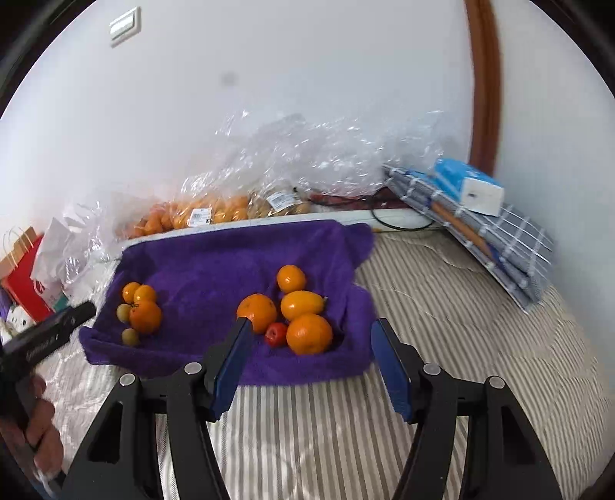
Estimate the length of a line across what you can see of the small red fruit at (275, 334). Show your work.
Physical span: about 2.3 cm
Endpoints: (275, 322), (275, 347)
Apparent span = 347 - 322 = 25 px
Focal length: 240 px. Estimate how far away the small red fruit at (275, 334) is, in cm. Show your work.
Distance = focal length * physical span / apparent span = 240 * 2.3 / 25 = 22.1 cm
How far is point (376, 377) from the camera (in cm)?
19.2
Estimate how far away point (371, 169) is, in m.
0.368
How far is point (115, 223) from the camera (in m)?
0.332
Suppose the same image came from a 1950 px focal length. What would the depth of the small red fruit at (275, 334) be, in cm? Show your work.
Distance = focal length * physical span / apparent span = 1950 * 2.3 / 25 = 179.4 cm
